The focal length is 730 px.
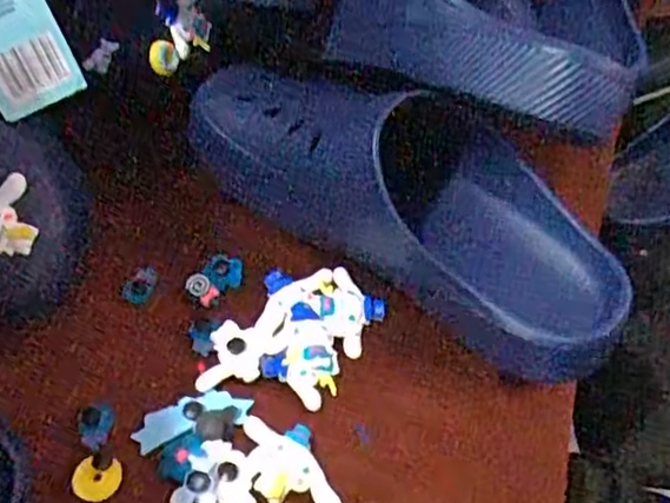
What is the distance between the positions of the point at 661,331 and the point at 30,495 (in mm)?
553

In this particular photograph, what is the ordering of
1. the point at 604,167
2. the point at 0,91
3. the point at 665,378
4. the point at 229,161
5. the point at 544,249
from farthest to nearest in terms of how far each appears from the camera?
the point at 604,167, the point at 665,378, the point at 229,161, the point at 544,249, the point at 0,91

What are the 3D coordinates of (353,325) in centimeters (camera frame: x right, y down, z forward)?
(1.1, 4.4, 43.4)

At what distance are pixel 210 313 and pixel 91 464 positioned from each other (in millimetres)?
111

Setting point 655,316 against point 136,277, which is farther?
point 655,316

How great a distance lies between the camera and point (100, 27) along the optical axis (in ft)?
1.57

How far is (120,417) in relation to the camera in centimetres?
39.7

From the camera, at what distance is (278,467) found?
0.37 meters

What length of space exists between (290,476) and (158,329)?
126 mm

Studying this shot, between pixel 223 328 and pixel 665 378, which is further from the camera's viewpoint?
pixel 665 378

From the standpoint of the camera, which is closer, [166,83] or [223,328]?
[223,328]

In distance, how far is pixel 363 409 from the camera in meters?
0.41

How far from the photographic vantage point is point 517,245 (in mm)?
456

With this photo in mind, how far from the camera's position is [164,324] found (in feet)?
1.45

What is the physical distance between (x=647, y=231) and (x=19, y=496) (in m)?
0.60

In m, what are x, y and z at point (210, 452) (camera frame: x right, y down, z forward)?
(-0.065, 0.104, 0.378)

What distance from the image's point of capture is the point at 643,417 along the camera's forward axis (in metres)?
0.67

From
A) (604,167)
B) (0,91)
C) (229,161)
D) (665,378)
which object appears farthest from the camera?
(604,167)

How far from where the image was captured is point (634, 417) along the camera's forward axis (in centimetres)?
67.5

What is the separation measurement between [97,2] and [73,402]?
25.7cm

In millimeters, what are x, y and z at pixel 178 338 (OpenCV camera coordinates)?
(-94, 52, 436)

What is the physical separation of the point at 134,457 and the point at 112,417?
27mm

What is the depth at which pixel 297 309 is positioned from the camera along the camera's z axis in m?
0.43
